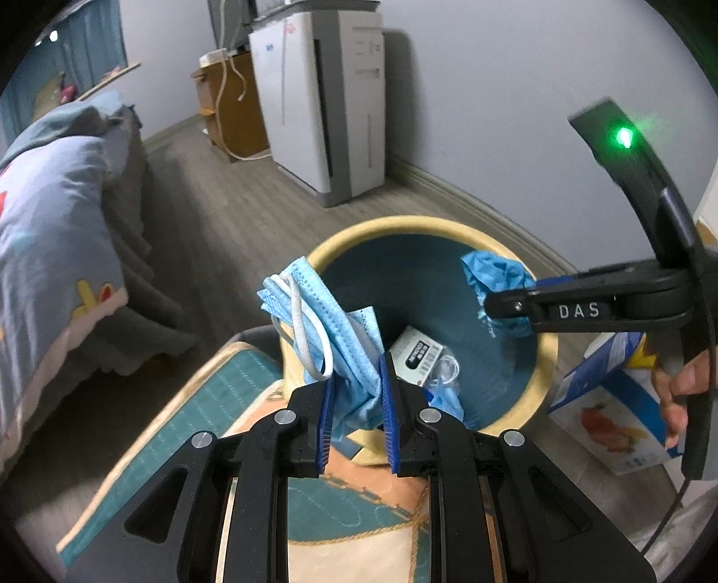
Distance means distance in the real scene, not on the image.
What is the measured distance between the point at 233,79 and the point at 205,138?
34.47 inches

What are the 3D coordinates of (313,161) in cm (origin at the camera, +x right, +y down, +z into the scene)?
(-12.5, -36.7, 67.9)

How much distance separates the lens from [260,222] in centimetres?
75.6

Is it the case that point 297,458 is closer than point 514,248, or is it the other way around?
point 297,458

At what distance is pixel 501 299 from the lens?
0.163 m

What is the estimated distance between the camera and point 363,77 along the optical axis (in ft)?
1.752

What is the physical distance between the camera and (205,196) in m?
0.898

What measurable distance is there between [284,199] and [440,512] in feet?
2.939

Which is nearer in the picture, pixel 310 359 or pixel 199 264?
pixel 310 359

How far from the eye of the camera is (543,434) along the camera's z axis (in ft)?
1.221

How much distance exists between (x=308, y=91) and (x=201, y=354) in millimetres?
632

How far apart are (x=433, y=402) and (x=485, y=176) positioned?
554mm

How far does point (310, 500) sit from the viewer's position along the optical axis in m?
0.168

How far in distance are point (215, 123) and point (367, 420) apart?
1.316 m

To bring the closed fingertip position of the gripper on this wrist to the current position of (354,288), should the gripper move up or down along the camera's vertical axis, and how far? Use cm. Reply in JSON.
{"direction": "up", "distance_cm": 4.5}

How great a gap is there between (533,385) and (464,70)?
65.6 centimetres

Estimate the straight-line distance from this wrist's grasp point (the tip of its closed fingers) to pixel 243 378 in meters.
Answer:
0.150

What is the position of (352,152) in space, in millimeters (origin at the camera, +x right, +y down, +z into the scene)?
(-18, -398, 689)

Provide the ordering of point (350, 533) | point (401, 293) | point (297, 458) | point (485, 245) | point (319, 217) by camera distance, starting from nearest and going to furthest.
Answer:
point (297, 458)
point (350, 533)
point (485, 245)
point (401, 293)
point (319, 217)

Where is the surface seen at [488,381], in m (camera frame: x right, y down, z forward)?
(0.175, 0.116, 0.333)

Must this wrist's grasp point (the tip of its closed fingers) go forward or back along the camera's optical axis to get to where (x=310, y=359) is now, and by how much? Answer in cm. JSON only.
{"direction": "back", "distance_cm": 3.1}

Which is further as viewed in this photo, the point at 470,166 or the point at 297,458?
the point at 470,166

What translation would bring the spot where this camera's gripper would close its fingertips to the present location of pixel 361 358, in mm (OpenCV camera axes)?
(1, -10, -20)

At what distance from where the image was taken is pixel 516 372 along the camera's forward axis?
246 millimetres

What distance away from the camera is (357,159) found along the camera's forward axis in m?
0.720

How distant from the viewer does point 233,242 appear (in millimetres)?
710

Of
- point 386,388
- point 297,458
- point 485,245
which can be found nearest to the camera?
point 297,458
